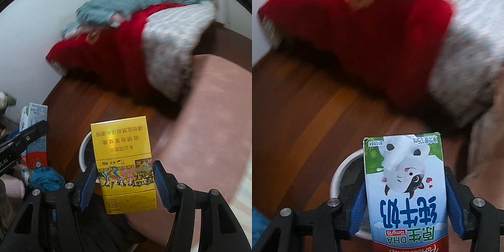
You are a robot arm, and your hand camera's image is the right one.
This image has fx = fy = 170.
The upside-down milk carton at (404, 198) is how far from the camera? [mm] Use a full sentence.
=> Relative to the camera, the upside-down milk carton at (404, 198) sits at a depth of 85 millimetres.
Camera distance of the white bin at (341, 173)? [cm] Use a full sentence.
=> The white bin at (341, 173) has a depth from the camera of 44.3 centimetres.
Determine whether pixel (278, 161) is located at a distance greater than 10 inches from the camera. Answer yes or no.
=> Yes.
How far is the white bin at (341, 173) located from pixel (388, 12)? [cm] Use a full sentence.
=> distance from the white bin at (341, 173) to pixel (388, 12) is roughly 54.5 centimetres
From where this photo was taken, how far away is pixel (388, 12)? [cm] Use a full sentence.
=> The camera sees pixel (388, 12) at a depth of 49.4 centimetres.
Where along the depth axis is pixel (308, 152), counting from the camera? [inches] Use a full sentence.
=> The estimated depth of pixel (308, 152) from the camera is 30.3 inches.
